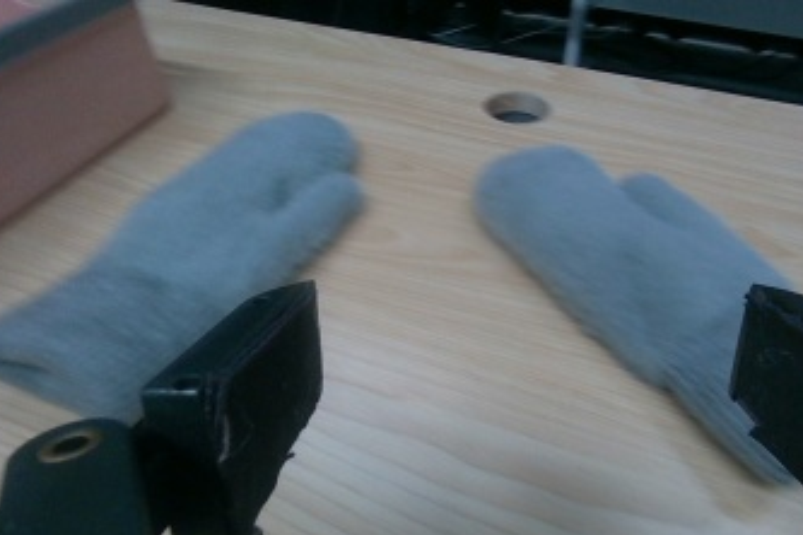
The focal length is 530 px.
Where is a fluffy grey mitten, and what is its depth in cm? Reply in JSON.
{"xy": [213, 242], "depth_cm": 25.4}
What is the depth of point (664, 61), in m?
1.75
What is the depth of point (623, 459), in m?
0.21
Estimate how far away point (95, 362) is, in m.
0.20
